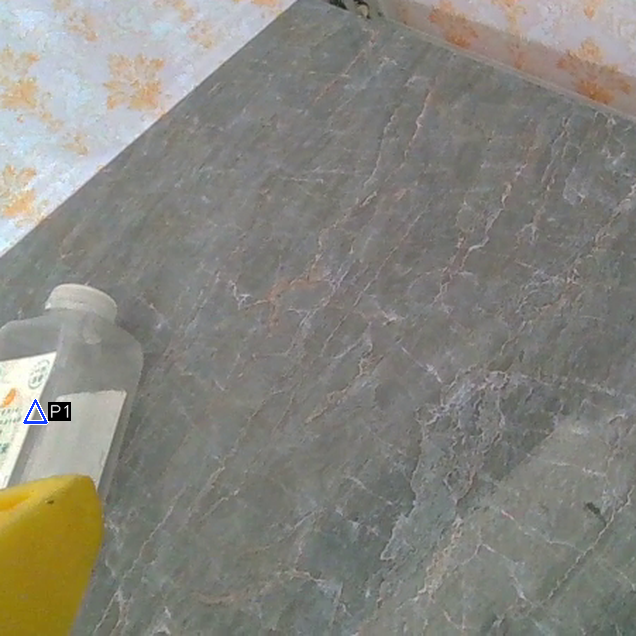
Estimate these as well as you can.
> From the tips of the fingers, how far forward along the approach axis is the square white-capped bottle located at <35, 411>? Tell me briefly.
It's 15.6cm.
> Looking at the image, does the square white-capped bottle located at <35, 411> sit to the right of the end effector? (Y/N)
N
